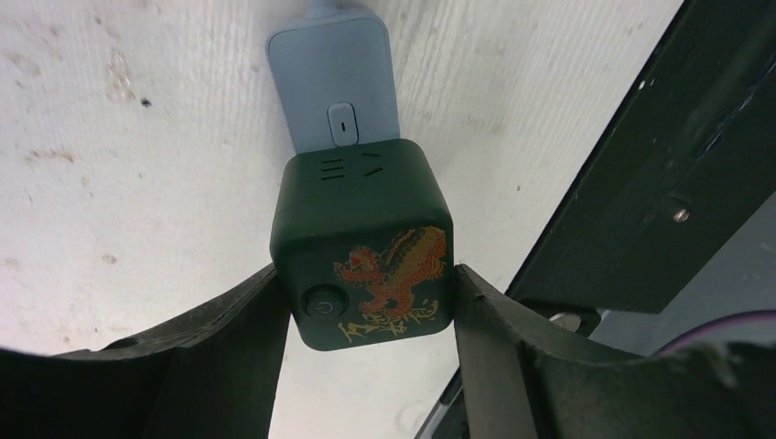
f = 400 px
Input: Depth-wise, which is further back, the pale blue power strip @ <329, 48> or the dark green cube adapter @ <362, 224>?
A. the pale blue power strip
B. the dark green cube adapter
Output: A.
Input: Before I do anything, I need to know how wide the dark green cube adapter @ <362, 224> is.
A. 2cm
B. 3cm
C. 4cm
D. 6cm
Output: D.
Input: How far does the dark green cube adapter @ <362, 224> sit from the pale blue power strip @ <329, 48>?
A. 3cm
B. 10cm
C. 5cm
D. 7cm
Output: D.
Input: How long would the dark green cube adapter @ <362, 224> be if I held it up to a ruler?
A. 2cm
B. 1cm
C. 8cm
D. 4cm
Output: C.
